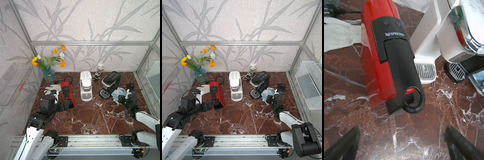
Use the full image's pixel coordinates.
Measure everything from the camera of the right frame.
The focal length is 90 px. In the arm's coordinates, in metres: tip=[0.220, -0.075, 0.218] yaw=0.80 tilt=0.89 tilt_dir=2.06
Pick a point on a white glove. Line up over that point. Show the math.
White glove: at (326, 34)
Where the gripper would land: (378, 120)
Gap right in the picture: about -0.194 m
Gap up in the picture: about 0.250 m
Picture right, in the arm's axes = (cos(yaw), sin(yaw)) = (cos(0.80), sin(0.80)) = (0.697, 0.717)
Picture up, in the arm's axes = (-sin(yaw), cos(yaw)) = (-0.717, 0.697)
Move = gap right * picture right + gap up * picture up = -0.194 * (0.697, 0.717) + 0.250 * (-0.717, 0.697) = (-0.314, 0.035) m
New position = tip + move = (0.220, -0.075) + (-0.314, 0.035) = (-0.094, -0.040) m
Length of the move = sqrt((-0.314)^2 + 0.035^2) = 0.316 m
Lined up to begin with (within 0.02 m)? 0.316 >= 0.02, so no
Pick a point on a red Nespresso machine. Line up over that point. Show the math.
Red Nespresso machine: at (385, 55)
Where the gripper would land: (378, 120)
Gap right in the picture: about -0.021 m, after correcting for the viewing angle (in raw pixels, the point is right of the landing spot)
Gap up in the picture: about 0.090 m
Picture right, in the arm's axes = (cos(yaw), sin(yaw)) = (cos(0.80), sin(0.80)) = (0.697, 0.717)
Picture up, in the arm's axes = (-sin(yaw), cos(yaw)) = (-0.717, 0.697)
Move = gap right * picture right + gap up * picture up = -0.021 * (0.697, 0.717) + 0.090 * (-0.717, 0.697) = (-0.079, 0.048) m
New position = tip + move = (0.220, -0.075) + (-0.079, 0.048) = (0.141, -0.027) m
Length of the move = sqrt((-0.079)^2 + 0.048^2) = 0.092 m
Lined up to begin with (within 0.02 m)? 0.092 >= 0.02, so no
